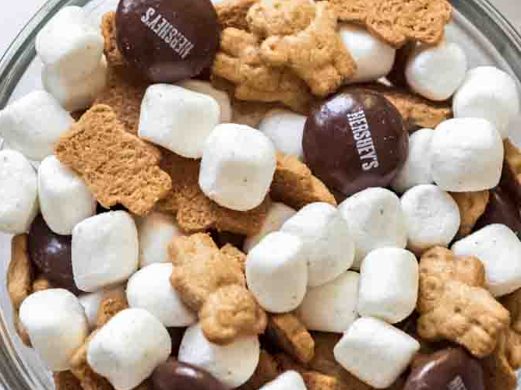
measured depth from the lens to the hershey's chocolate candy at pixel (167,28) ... 15.3 inches
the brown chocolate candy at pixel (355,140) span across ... 0.7 inches
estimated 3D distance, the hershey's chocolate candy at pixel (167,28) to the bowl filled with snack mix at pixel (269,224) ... 1.5 inches
